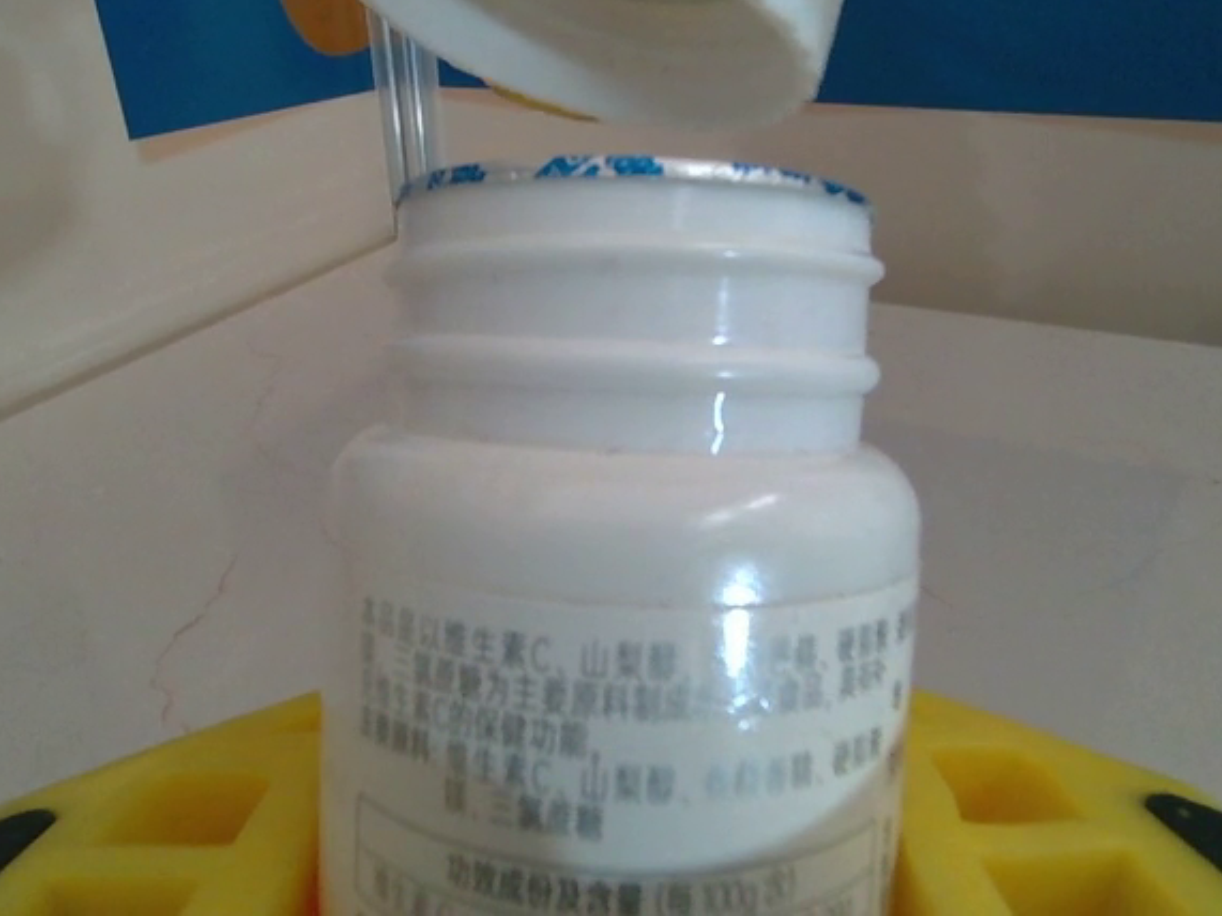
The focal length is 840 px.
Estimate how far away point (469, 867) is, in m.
0.05
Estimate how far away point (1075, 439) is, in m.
0.42
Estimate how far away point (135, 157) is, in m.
0.53
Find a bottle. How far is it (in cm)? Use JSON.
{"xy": [621, 596], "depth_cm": 4.8}
